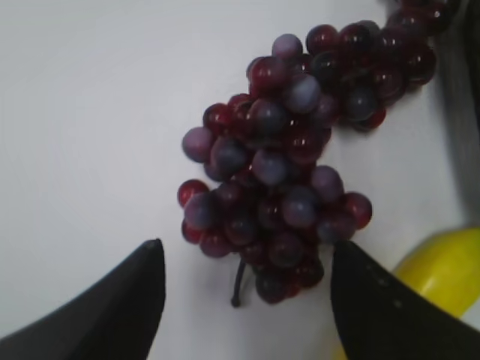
Is the separation between the grape at pixel [289, 172] and the tool tip below 30mm?
A. No
B. Yes
A.
